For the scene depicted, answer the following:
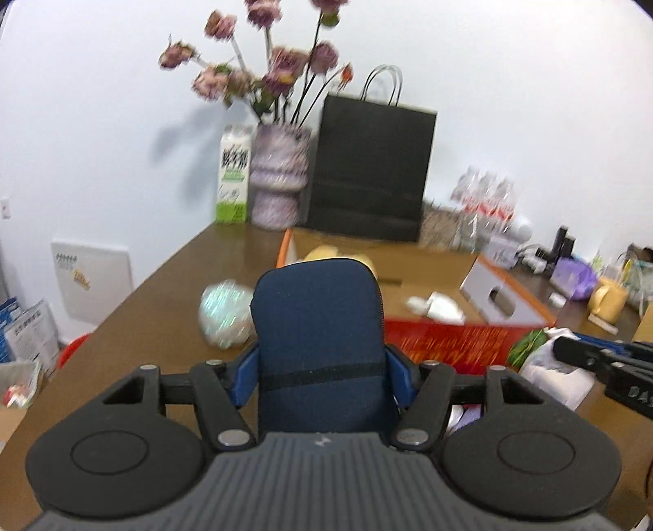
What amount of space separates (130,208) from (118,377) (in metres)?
0.759

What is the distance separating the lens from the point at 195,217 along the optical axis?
808mm

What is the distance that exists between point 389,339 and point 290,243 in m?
0.221

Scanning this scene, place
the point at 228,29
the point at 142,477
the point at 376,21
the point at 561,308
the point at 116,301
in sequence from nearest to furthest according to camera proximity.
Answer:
the point at 142,477 < the point at 228,29 < the point at 561,308 < the point at 376,21 < the point at 116,301

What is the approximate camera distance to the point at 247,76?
0.555 metres

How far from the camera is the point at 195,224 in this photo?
0.817 metres

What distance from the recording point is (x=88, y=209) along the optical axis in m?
0.791

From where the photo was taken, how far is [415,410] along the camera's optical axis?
7.2cm

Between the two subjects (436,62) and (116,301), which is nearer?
(436,62)

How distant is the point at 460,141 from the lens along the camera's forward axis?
708 mm

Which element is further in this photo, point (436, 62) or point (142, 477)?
point (436, 62)

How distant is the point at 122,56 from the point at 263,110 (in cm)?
57.4

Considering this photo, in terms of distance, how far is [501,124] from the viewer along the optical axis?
676 mm

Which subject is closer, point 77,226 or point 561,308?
point 561,308

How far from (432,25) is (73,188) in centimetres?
123.0

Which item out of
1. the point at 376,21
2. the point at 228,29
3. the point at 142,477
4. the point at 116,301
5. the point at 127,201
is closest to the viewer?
the point at 142,477

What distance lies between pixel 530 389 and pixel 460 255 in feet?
1.487

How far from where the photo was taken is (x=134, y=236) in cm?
83.1

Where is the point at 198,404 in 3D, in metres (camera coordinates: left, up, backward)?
(0.035, -0.036, -0.074)

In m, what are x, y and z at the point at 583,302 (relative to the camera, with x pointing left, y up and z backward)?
(-0.643, -0.072, -0.551)

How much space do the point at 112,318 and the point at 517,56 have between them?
110.1 centimetres

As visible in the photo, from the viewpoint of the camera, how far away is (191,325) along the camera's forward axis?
12.82 inches

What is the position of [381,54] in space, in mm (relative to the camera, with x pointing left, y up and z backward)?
(-144, 556, -622)
